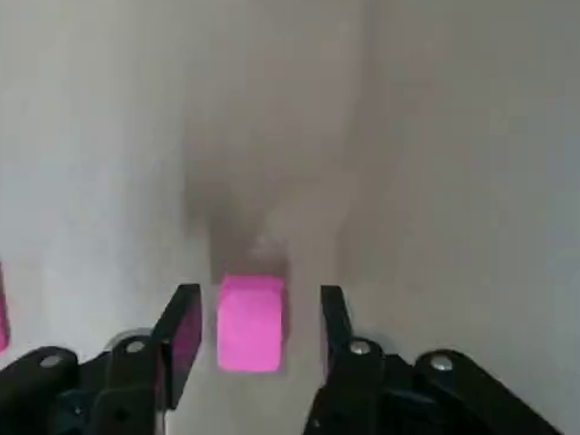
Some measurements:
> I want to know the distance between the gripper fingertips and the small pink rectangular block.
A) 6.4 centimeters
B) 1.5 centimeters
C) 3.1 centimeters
B) 1.5 centimeters
